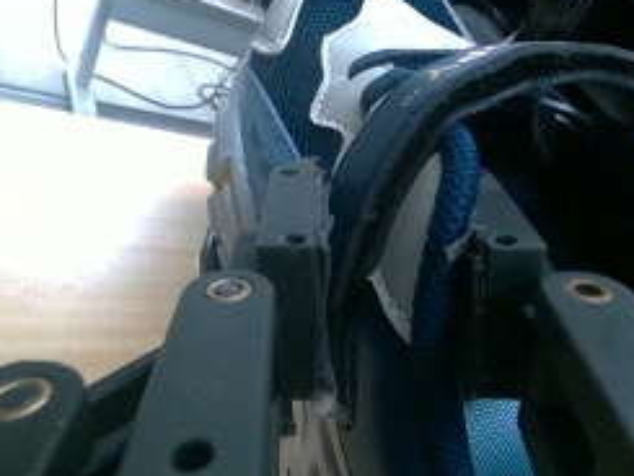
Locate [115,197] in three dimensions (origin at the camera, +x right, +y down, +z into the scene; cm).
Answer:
(-14.7, -3.0, 41.5)

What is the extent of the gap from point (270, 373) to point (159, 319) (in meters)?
0.30

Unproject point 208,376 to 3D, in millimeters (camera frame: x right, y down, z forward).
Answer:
(-12, 15, 62)

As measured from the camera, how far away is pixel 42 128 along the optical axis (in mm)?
441

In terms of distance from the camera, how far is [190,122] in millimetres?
1895

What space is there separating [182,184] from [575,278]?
422mm

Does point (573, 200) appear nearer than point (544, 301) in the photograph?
No

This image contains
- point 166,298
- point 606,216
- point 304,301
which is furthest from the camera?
point 166,298

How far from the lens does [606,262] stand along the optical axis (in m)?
0.12

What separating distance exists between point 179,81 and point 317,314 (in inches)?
85.34

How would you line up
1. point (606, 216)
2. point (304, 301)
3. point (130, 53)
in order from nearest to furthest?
1. point (304, 301)
2. point (606, 216)
3. point (130, 53)

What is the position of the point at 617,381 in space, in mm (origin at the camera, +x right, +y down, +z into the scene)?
(32, 15, 58)

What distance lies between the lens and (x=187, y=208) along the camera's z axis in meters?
0.45

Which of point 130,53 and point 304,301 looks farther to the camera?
point 130,53

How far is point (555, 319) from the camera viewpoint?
7.0cm

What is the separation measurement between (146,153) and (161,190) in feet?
0.17

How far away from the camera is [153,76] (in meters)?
2.03

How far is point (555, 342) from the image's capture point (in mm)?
70

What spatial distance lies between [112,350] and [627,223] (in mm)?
277

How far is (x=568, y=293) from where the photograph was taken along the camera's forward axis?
7.3cm

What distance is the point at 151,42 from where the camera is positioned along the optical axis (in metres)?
2.25

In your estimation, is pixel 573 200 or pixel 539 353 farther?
pixel 573 200

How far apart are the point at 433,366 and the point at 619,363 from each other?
30 millimetres
